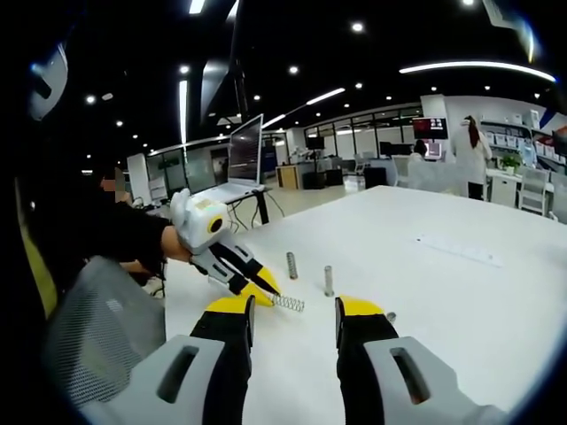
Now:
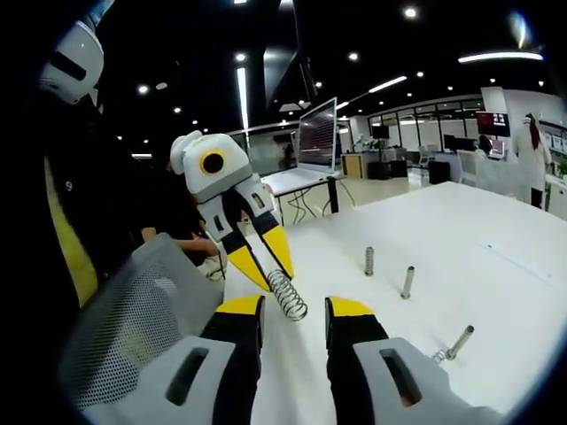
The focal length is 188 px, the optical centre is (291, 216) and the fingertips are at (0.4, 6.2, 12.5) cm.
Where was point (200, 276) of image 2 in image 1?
[145, 295]
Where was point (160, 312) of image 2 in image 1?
[112, 328]
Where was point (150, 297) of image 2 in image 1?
[101, 313]
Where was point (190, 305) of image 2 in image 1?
[137, 321]
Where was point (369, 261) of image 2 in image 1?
[291, 265]
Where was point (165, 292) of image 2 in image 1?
[112, 310]
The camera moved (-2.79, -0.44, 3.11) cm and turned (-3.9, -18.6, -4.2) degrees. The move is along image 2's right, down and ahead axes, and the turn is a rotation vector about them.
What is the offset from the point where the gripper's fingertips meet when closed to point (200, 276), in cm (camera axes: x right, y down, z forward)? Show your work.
Match in image 1: (145, 295)
Lens distortion: too large to triangulate
Estimated depth ≈ 32.0 cm
Right of the camera ≈ -17.5 cm
Down from the camera ≈ 11.6 cm
From the fingertips = (right, down, depth) - fingertips = (-17.5, 11.6, 32.0) - (0.4, 6.2, 12.5) = (-17.9, 5.4, 19.5) cm
Between the fingers? no
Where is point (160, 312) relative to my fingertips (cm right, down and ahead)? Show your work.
Match in image 1: (112, 328)
Lens distortion: too large to triangulate
Estimated depth ≈ 18.7 cm
Right of the camera ≈ -18.0 cm
Down from the camera ≈ 13.3 cm
From the fingertips = (right, down, depth) - fingertips = (-18.0, 13.3, 18.7) - (0.4, 6.2, 12.5) = (-18.4, 7.1, 6.2) cm
Between the fingers? no
